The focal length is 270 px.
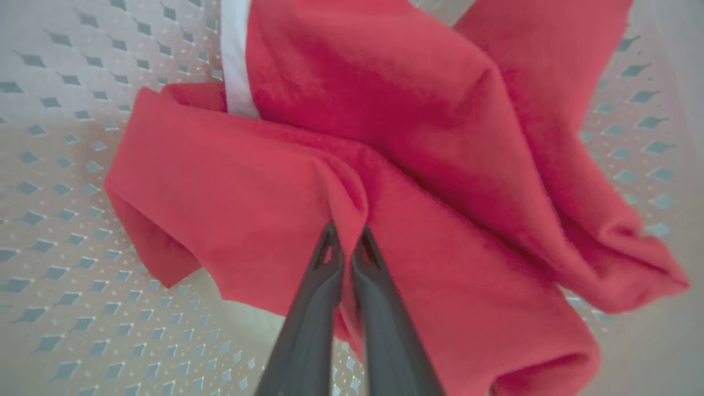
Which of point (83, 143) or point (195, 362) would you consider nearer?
point (83, 143)

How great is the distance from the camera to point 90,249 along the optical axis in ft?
0.457

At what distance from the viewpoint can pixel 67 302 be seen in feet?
0.394

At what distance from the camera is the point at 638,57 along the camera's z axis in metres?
0.110

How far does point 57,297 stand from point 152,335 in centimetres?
5.5

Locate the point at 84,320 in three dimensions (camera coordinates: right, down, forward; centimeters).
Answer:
(-13.2, 5.5, 12.5)

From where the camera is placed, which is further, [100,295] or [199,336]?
[199,336]

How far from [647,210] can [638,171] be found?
0.020m

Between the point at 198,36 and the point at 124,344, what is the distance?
17.3 cm

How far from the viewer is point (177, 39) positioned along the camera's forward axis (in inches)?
5.44

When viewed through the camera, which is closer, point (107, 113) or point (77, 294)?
point (77, 294)

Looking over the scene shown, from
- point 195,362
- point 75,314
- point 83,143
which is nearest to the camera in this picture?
point 75,314

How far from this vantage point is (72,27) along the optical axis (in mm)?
104

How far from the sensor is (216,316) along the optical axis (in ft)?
0.678

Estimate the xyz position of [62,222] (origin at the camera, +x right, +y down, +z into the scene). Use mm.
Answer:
(-150, 7, 130)

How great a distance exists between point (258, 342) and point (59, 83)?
207 millimetres

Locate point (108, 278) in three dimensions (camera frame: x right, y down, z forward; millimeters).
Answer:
(-136, 39, 143)

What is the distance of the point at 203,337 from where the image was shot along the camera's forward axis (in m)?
0.189

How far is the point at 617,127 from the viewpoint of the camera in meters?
0.130

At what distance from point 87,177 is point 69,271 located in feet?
0.177

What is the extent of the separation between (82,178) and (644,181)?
0.298 m

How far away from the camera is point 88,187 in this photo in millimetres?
145

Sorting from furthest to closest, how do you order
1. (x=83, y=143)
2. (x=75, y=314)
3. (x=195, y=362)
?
1. (x=195, y=362)
2. (x=83, y=143)
3. (x=75, y=314)
